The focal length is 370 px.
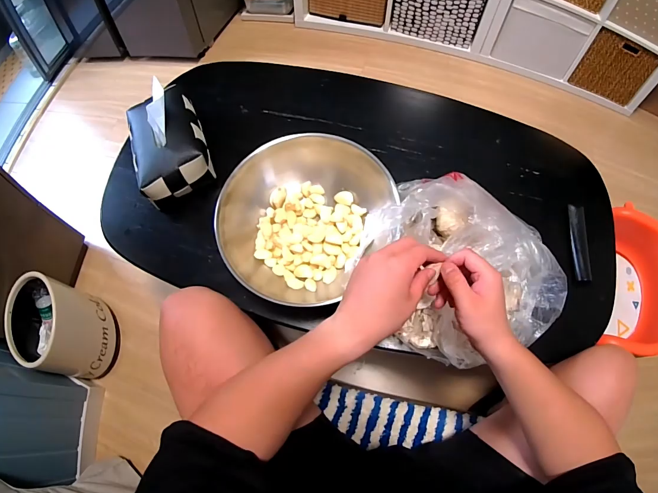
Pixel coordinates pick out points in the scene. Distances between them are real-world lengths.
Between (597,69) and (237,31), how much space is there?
1.511 meters

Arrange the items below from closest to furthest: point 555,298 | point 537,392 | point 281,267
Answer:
point 537,392, point 555,298, point 281,267

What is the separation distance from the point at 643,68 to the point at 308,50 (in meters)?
1.372

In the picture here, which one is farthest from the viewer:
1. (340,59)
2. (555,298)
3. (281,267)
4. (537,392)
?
(340,59)

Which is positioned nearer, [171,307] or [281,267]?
[171,307]

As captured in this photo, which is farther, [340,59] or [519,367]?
[340,59]

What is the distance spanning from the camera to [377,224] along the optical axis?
1.767ft

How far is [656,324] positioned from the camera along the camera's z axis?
0.586 meters

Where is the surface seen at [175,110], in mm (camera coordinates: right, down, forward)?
(-272, -224, 555)

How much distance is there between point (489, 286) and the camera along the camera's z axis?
36.6cm

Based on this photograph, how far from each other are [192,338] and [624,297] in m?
0.925

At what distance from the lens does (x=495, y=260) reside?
46.4 cm

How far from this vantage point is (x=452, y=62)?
121.0 centimetres

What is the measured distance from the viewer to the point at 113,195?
0.589 metres

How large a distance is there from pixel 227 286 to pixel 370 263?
0.262m

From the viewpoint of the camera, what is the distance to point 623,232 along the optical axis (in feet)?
2.226

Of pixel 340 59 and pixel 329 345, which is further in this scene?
pixel 340 59

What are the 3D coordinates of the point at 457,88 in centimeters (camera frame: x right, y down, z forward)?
(44.5, -56.8, 116.2)

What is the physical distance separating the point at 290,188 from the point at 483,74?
3.440 ft

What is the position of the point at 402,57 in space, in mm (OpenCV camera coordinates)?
(258, -713, 1220)

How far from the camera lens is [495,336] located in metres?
0.357

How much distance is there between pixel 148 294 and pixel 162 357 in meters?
0.657

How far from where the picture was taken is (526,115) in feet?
3.744
